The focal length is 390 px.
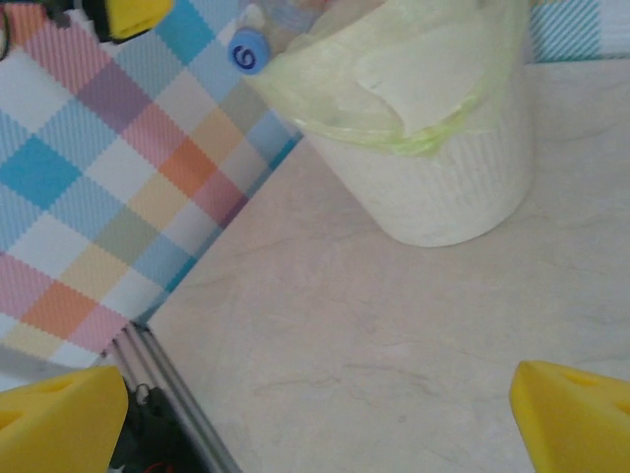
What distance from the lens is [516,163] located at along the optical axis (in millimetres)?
416

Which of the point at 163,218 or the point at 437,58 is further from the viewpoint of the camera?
the point at 163,218

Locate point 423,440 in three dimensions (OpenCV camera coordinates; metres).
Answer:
(0.108, 0.193, 0.365)

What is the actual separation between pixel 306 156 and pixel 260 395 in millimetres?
469

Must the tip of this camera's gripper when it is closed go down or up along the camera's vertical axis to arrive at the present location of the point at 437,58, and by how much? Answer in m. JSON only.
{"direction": "up", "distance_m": 0.167}

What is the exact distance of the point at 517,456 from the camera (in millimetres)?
321

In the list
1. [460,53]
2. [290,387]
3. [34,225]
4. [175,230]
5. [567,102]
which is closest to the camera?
[460,53]

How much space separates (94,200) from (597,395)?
0.744 meters

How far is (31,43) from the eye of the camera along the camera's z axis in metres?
0.565

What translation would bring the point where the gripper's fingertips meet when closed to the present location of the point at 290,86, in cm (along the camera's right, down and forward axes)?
(-1.8, -16.0, 22.6)

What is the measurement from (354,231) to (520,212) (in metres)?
0.222

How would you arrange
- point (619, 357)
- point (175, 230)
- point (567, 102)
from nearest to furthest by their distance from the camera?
point (619, 357), point (567, 102), point (175, 230)

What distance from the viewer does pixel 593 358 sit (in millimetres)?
332

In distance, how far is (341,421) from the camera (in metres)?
0.420

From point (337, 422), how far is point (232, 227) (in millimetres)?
456

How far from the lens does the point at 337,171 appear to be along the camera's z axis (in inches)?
17.36

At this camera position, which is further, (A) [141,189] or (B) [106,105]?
(A) [141,189]

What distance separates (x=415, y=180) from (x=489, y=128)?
8.0 cm

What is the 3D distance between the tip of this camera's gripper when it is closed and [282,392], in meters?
0.421

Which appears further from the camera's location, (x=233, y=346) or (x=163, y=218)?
(x=163, y=218)

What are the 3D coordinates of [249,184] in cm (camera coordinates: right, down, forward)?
(-13.4, -11.7, 85.7)

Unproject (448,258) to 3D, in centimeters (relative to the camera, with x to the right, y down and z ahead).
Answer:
(16.7, 2.5, 46.7)

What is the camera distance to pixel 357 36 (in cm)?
27.0

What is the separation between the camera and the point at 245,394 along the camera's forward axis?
1.672 ft

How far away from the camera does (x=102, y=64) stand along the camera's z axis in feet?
2.051

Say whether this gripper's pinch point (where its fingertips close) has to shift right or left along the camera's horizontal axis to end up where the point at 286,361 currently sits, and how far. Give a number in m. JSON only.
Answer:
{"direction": "left", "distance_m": 0.032}

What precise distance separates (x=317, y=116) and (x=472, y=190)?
0.604 feet
